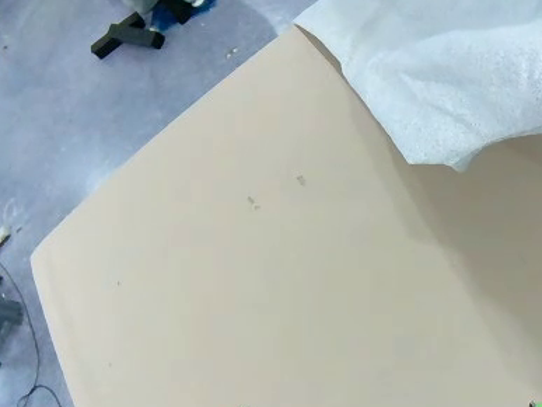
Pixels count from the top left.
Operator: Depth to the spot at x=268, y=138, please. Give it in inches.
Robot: 21.7
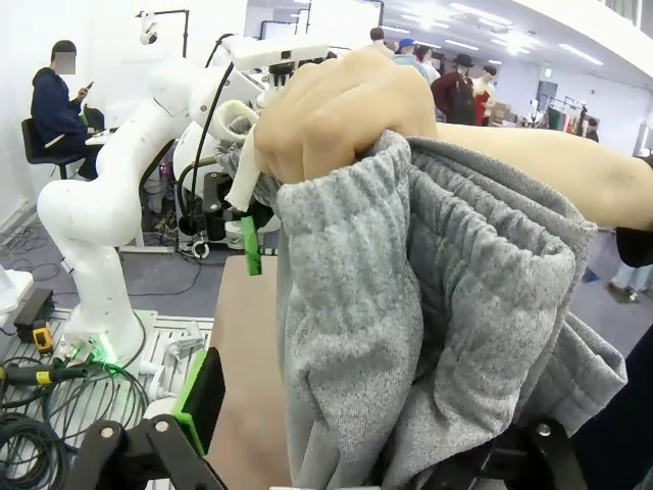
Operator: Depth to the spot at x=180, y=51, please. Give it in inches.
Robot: 78.9
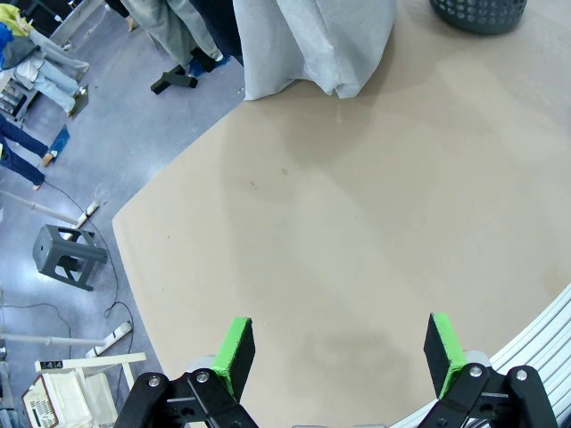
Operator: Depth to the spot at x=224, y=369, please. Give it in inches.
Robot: 3.8
